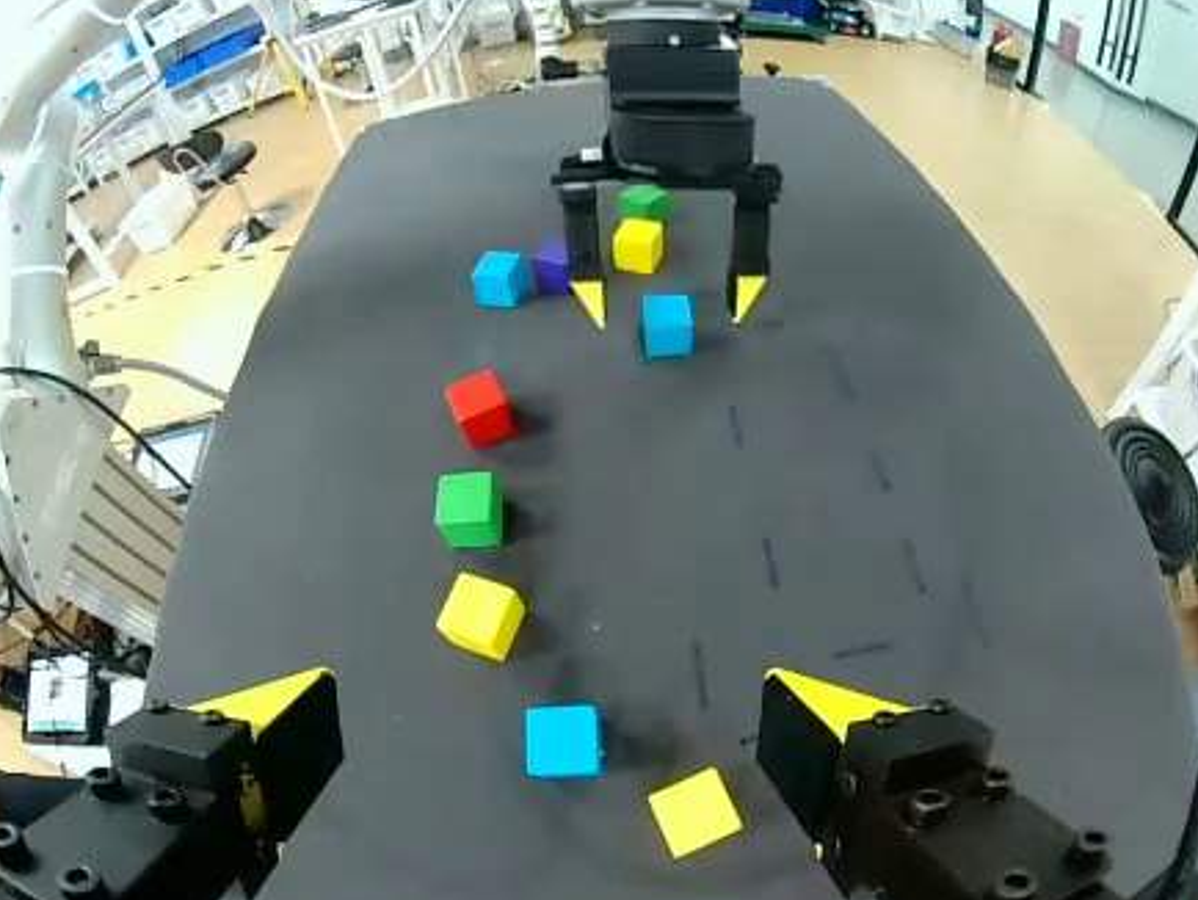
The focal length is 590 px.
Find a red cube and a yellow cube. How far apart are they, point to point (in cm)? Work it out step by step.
Red cube: pixel (476, 398), depth: about 34.0 cm
Yellow cube: pixel (481, 617), depth: about 26.5 cm
Difference in the image plane: about 11.2 cm
Depth difference = 34.0 - 26.5 = 7.5 cm
Straight-line distance = sqrt(difference in the image plane^2 + depth difference^2) = sqrt(11.2^2 + 7.5^2) = 13.5 cm
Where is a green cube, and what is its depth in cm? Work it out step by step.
Position in the image: (470, 501)
Edges: (467, 473), (467, 548)
Apparent size = 548 - 473 = 75 px
True size: about 4.0 cm
Depth = focal length * true size / apparent size = 590 * 4.0 / 75 = 31.5 cm
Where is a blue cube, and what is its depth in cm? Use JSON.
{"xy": [561, 730], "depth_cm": 23.2}
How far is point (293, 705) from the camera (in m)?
0.089
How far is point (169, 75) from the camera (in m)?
2.865
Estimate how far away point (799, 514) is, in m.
0.307
